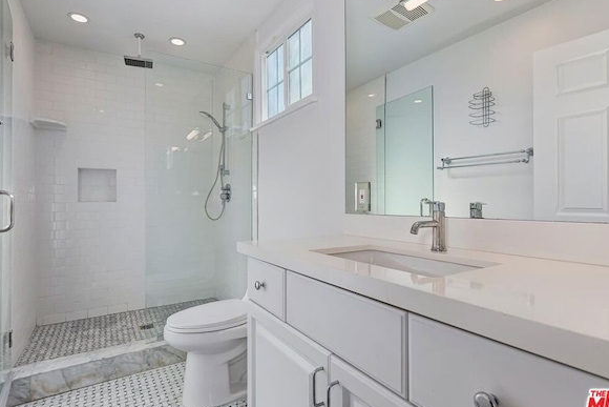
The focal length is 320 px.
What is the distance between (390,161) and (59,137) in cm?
295

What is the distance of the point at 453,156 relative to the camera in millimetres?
1190

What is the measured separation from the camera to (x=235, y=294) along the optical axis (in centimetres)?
266

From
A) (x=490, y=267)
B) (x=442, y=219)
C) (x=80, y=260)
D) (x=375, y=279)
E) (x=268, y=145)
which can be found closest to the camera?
(x=375, y=279)

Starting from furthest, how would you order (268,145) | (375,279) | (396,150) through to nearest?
(268,145)
(396,150)
(375,279)

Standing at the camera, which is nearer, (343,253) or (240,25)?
(343,253)

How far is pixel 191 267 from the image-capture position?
280cm

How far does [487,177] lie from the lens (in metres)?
1.08

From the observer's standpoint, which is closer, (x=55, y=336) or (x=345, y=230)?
(x=345, y=230)

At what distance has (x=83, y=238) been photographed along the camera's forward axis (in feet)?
9.52

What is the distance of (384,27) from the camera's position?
1498 millimetres

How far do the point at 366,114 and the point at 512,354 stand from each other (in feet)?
4.15

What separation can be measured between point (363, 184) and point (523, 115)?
2.33 feet

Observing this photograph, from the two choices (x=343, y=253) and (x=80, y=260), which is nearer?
(x=343, y=253)

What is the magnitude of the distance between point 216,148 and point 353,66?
160 centimetres

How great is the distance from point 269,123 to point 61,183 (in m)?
2.04

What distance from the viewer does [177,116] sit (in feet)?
8.84

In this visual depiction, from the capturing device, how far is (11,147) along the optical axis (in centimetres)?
199

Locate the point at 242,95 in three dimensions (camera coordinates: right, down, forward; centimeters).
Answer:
(-54, -93, 269)

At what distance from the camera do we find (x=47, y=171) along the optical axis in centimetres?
275

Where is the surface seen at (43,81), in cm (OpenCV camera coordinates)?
(-231, -108, 274)

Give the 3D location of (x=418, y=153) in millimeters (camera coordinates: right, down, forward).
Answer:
(476, -211, 1322)

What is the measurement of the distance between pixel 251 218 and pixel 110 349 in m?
1.33
